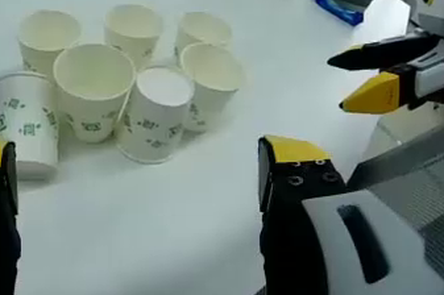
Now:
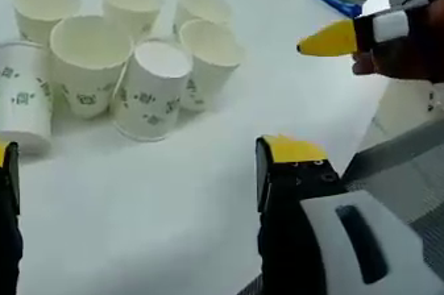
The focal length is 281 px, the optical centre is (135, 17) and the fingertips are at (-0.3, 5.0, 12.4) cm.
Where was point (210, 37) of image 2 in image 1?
[210, 61]
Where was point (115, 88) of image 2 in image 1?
[119, 115]
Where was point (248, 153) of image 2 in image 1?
[250, 164]
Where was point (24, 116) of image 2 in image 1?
[31, 146]
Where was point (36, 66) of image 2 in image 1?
[41, 96]
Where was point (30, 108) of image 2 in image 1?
[37, 138]
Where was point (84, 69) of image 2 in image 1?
[88, 100]
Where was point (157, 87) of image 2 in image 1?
[159, 114]
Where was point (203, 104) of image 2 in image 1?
[205, 125]
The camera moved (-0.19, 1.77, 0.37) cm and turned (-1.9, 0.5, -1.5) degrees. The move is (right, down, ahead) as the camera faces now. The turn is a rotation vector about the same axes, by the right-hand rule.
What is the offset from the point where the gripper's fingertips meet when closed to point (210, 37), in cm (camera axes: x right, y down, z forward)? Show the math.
Same point in image 1: (210, 61)
Lens distortion: too large to triangulate
Depth ≈ 29.7 cm
Right of the camera ≈ 8.1 cm
Down from the camera ≈ 2.2 cm
Offset = (right, down, depth) - fingertips = (8.1, 2.2, 29.7) - (-0.3, 5.0, 12.4) = (8.4, -2.8, 17.3) cm
Would the fingertips close on that exact spot? no
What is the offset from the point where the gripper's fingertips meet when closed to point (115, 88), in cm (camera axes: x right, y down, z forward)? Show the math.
Same point in image 1: (119, 115)
Lens distortion: too large to triangulate
Depth ≈ 26.2 cm
Right of the camera ≈ -2.0 cm
Down from the camera ≈ 6.8 cm
Offset = (right, down, depth) - fingertips = (-2.0, 6.8, 26.2) - (-0.3, 5.0, 12.4) = (-1.7, 1.8, 13.8) cm
Would the fingertips close on that exact spot? no
